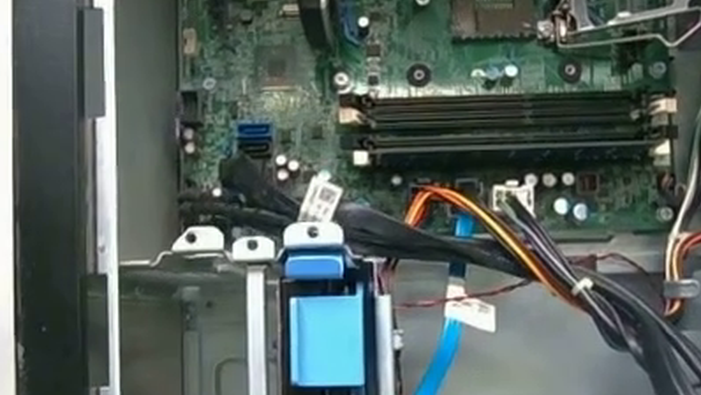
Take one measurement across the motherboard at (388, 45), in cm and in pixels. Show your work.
True span ≈ 24.0 cm
Edges: (182, 45), (666, 45)
Span in the image = 666 - 182 = 484 px
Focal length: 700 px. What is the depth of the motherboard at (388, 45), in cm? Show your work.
Distance from the camera = focal length · true span / span in the image = 700 · 24.0 / 484 = 34.7 cm
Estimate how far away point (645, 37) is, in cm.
32.9
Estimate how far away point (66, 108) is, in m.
0.192
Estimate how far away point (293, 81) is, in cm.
34.9
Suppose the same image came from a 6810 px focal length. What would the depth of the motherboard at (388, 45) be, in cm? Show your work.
Distance from the camera = focal length · true span / span in the image = 6810 · 24.0 / 484 = 337.7 cm
